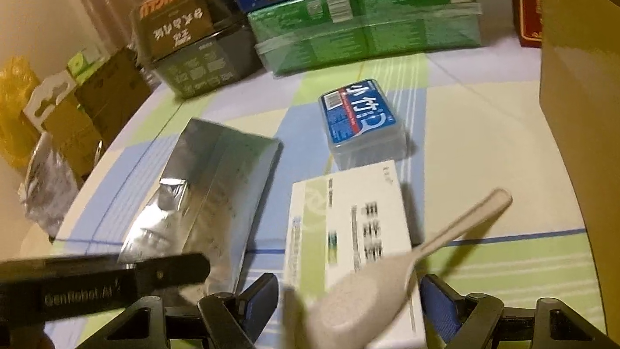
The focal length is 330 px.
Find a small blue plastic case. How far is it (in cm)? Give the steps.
Location: (363, 130)
Edges: (326, 132), (395, 116)
Size in the image = √((395 − 326)² + (132 − 116)²) = 71 px
Actual size ≈ 5.2 cm
Distance from the camera = focal length × actual size / size in the image = 330 × 5.2 / 71 = 24.2 cm
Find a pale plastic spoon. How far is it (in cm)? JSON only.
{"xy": [366, 300], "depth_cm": 14.7}
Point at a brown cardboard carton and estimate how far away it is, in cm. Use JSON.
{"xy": [607, 69], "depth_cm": 10.7}
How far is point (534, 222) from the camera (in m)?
0.181
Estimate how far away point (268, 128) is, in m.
0.323
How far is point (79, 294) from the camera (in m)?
0.097
